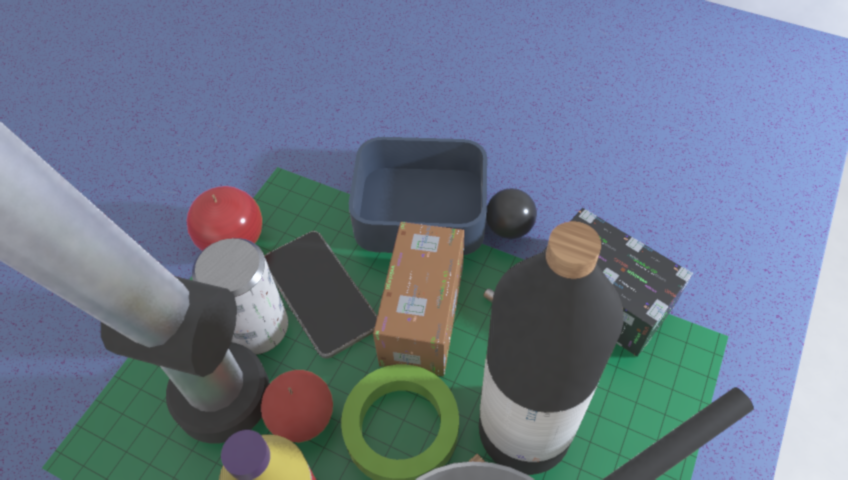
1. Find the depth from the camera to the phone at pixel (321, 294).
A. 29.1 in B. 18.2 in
A.
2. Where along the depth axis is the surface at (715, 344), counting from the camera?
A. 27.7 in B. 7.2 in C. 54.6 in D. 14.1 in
A.
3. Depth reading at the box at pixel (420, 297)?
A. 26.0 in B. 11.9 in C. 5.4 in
A.
